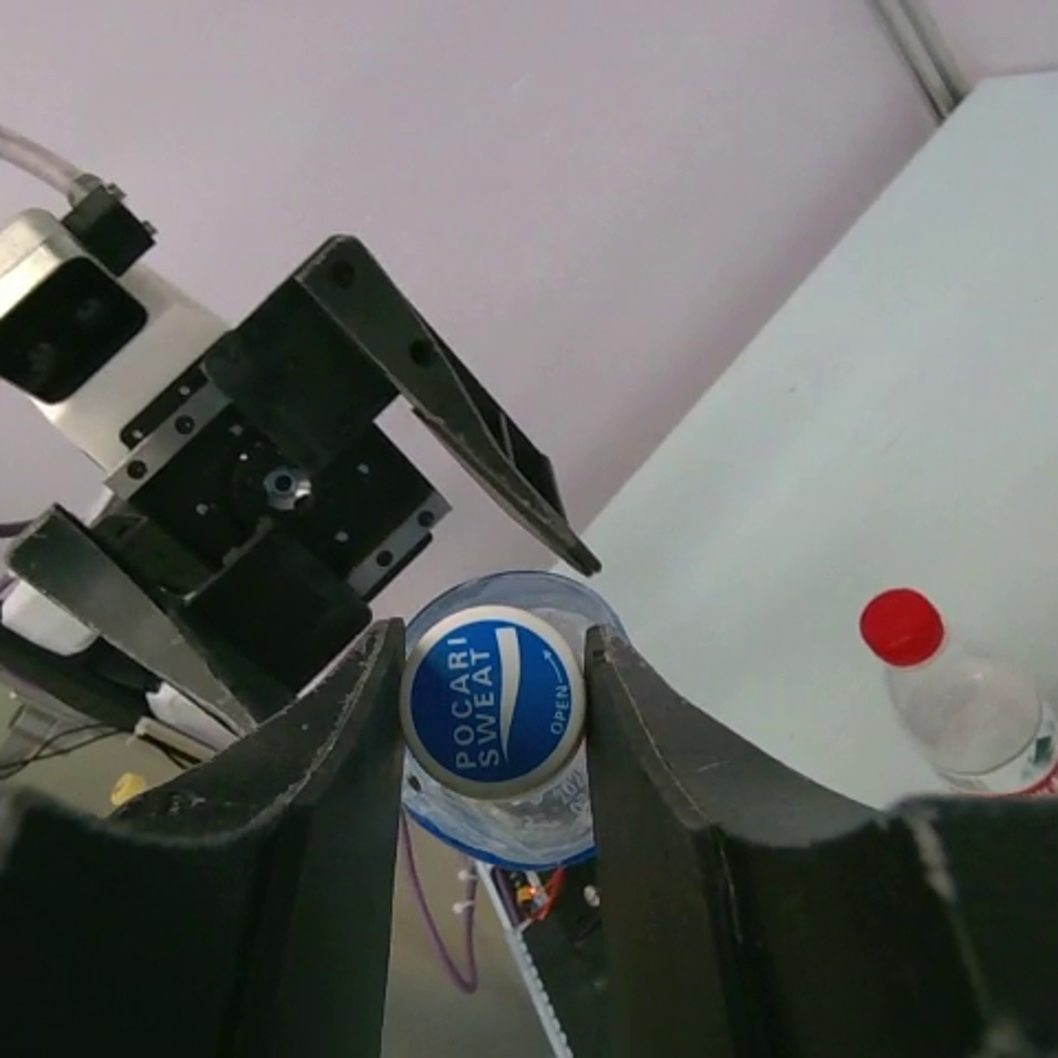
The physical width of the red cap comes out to 3.2 cm.
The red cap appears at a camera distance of 36.2 cm.
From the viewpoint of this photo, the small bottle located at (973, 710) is 37.9 cm away.
